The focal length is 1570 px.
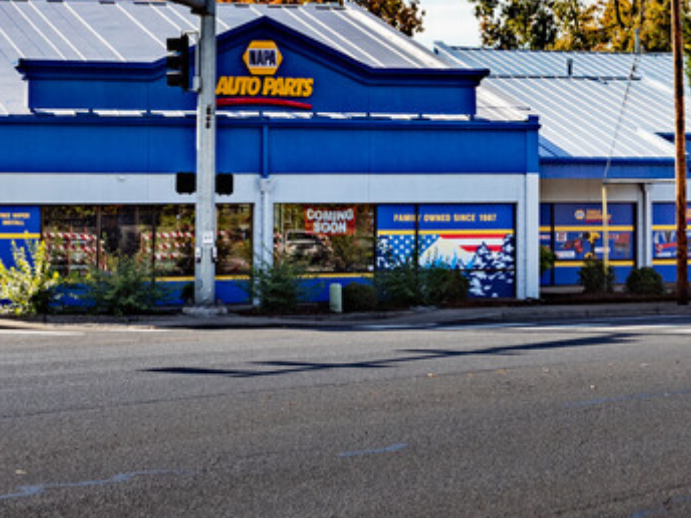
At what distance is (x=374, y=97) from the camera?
3603cm

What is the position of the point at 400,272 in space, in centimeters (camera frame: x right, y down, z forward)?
(118, 27, 3364)

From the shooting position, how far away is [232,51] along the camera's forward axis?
3444 centimetres

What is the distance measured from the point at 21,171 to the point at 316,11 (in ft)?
41.1

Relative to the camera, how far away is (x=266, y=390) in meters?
16.2

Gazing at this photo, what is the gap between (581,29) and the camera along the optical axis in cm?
7312

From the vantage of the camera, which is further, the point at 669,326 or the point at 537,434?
the point at 669,326

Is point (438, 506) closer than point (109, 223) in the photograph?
Yes

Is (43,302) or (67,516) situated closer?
(67,516)

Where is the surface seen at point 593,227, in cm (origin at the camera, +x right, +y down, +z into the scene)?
(640, -79, 4037)

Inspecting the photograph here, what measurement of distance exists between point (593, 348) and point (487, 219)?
1496cm

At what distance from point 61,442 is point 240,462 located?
175cm

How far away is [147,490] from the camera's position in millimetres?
10405

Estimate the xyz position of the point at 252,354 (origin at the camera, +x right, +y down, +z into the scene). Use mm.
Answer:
(-1210, 1237, 20875)

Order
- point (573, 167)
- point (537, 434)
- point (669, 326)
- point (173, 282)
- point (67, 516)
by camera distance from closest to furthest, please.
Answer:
1. point (67, 516)
2. point (537, 434)
3. point (669, 326)
4. point (173, 282)
5. point (573, 167)

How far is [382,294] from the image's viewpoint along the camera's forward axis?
111 feet

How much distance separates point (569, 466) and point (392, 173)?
24.3 metres

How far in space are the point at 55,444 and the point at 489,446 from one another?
333 centimetres

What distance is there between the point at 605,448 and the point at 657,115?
3312cm

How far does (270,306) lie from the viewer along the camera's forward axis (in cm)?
3139

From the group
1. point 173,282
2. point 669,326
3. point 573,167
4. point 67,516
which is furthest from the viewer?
point 573,167

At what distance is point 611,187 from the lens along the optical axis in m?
40.4

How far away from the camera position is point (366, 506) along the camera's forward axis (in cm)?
983
